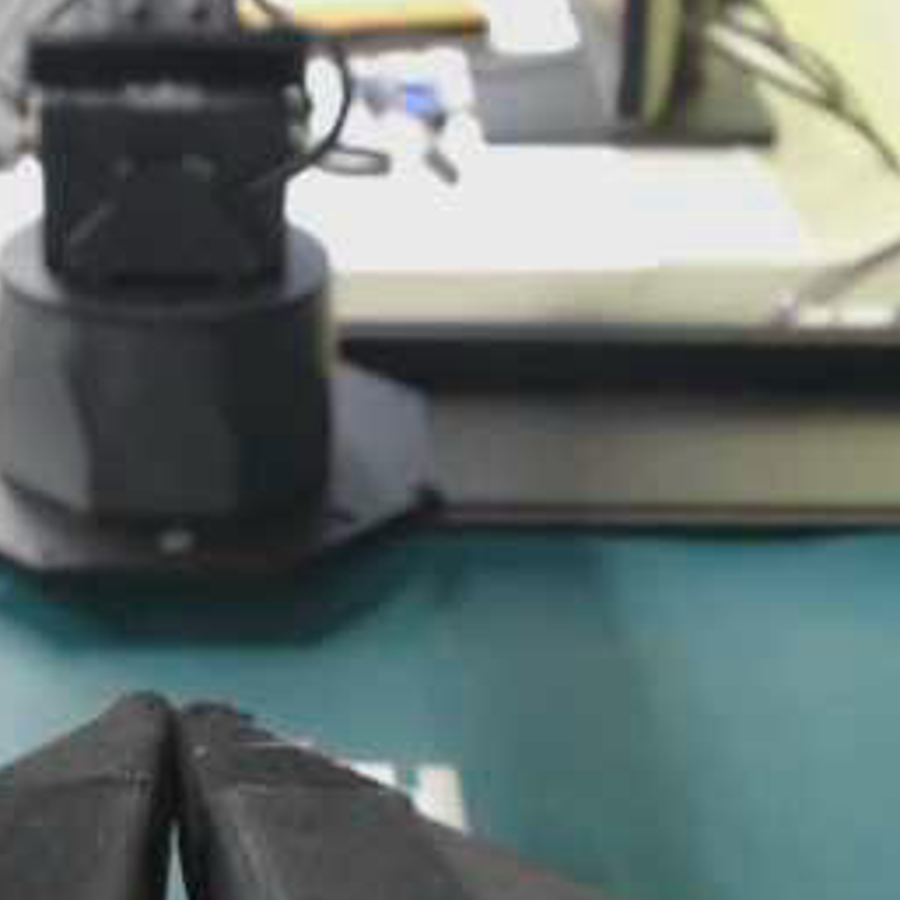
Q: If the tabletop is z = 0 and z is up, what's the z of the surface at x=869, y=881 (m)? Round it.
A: 0.00
